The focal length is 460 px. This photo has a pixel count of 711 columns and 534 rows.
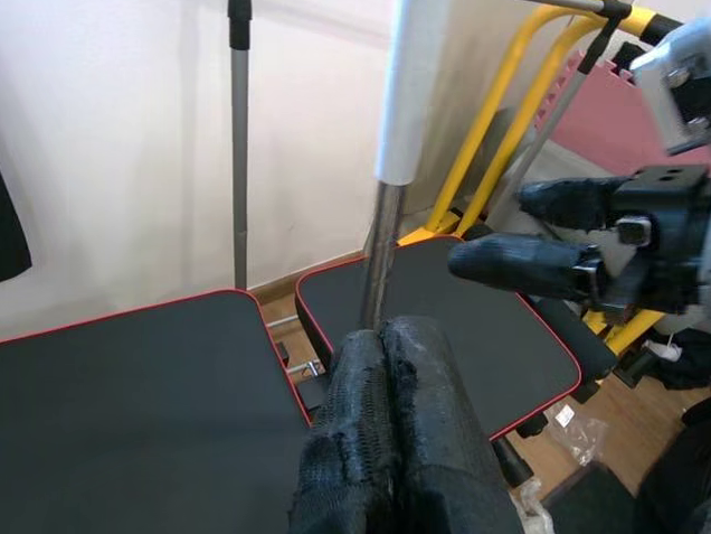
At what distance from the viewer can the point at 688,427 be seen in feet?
3.256

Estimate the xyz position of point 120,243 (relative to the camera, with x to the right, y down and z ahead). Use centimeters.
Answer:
(-40.6, -4.0, 78.8)

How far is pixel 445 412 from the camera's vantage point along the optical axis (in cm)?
6.8

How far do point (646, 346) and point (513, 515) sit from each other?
1355 millimetres

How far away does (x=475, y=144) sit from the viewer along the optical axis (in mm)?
1141

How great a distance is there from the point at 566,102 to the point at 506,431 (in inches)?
25.16

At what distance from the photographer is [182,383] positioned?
452mm

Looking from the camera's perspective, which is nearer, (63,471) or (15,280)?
(63,471)

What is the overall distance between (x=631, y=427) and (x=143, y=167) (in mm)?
1194

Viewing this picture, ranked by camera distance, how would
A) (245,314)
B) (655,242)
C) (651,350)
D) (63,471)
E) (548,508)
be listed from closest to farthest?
1. (655,242)
2. (63,471)
3. (245,314)
4. (548,508)
5. (651,350)

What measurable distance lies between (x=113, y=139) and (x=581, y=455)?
1129mm

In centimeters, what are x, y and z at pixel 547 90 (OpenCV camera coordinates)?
(39.7, -36.5, 93.5)

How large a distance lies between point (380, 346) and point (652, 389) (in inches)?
55.29

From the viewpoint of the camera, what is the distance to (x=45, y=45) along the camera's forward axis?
1.729 feet

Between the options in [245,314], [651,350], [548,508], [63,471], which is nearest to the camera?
[63,471]

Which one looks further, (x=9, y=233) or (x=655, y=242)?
(x=9, y=233)

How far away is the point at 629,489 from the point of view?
976mm

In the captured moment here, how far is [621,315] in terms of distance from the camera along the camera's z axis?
0.568 ft

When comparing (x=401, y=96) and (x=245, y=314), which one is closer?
(x=401, y=96)

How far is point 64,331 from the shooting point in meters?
0.464

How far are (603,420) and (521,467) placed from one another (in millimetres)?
357

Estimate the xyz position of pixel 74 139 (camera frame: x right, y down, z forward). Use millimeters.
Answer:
(-380, -172, 618)

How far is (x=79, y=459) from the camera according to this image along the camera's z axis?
388 mm
